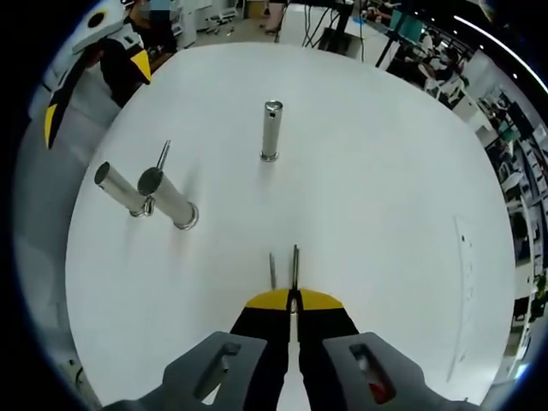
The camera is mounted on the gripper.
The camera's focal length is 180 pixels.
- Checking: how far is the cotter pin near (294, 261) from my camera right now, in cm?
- 14.2 centimetres
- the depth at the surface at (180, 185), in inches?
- 6.0 inches
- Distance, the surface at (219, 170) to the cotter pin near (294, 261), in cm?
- 10.8 centimetres
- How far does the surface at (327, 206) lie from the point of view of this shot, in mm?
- 164 millimetres
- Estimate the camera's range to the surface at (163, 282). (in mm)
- 119 millimetres
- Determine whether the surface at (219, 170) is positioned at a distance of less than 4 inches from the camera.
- no
